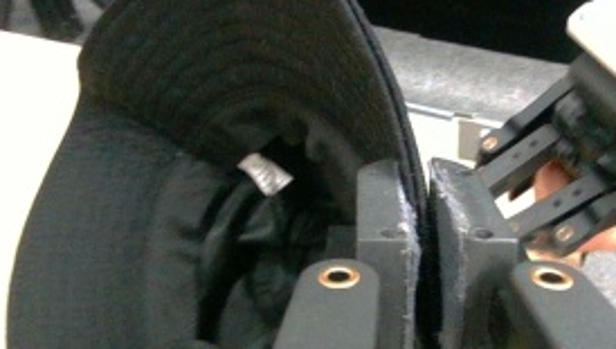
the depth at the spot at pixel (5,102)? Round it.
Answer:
It's roughly 41 cm from the lens.
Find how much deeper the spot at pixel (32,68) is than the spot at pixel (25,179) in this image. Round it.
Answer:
The gap is 8 cm.
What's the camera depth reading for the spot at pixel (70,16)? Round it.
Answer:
Roughly 142 cm.
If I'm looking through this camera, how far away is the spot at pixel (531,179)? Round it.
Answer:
About 24 cm from the camera.
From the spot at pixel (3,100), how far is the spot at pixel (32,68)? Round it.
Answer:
Roughly 4 cm.
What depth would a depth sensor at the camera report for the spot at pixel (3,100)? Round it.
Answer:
41 cm or so.
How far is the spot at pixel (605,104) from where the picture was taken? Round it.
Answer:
Maybe 19 cm.
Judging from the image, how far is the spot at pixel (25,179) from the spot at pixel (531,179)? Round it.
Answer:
Straight line: 33 cm.
